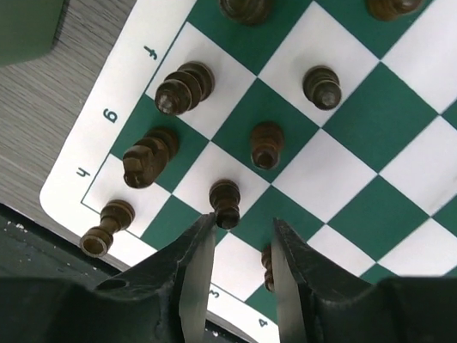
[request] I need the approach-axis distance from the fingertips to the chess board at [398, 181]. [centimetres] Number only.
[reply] 2.4
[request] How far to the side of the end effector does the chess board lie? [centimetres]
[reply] 7.5 to the right
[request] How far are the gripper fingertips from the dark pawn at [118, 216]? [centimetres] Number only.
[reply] 6.7
